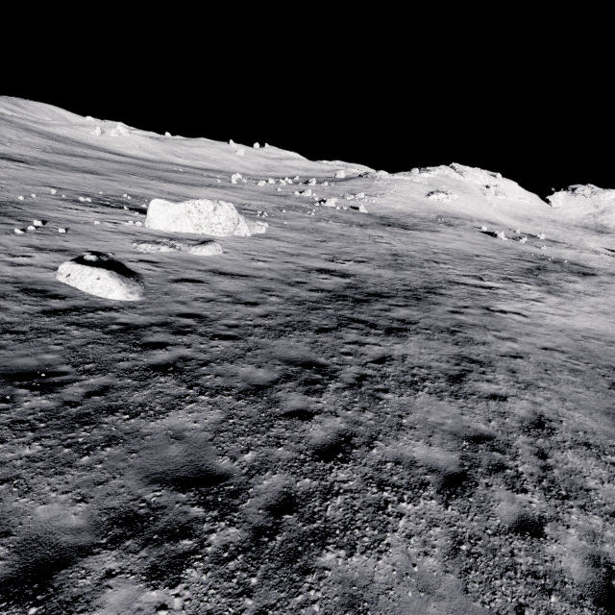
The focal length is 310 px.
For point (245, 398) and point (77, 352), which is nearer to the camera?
point (245, 398)

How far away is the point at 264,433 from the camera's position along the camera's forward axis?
5.64 m

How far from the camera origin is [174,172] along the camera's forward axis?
55.2m

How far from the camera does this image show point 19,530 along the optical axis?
3.55 meters

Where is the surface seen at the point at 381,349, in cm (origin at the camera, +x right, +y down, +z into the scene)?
(238, 134, 984)

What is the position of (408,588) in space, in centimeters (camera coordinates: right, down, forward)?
(124, 344, 376)

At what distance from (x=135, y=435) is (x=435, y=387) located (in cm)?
706

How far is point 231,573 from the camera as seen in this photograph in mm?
3557

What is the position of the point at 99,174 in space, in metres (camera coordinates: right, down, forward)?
(-23.72, -15.18, 35.06)

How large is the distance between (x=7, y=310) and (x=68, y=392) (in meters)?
4.33

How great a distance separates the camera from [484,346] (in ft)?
38.7

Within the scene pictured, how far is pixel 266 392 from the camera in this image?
6750 mm

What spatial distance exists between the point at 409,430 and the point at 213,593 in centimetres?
449

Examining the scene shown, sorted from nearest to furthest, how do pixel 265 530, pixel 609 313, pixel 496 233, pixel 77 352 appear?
1. pixel 265 530
2. pixel 77 352
3. pixel 609 313
4. pixel 496 233

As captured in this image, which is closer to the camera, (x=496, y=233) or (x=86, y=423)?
(x=86, y=423)

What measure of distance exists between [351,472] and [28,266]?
41.3ft

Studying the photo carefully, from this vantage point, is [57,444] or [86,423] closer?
[57,444]

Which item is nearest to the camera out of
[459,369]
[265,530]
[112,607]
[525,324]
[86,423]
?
[112,607]

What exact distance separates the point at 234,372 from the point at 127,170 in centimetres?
4819

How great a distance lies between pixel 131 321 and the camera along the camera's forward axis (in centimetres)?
862

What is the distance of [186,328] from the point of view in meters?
8.82

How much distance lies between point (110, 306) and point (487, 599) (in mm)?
10440

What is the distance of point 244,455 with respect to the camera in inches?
202
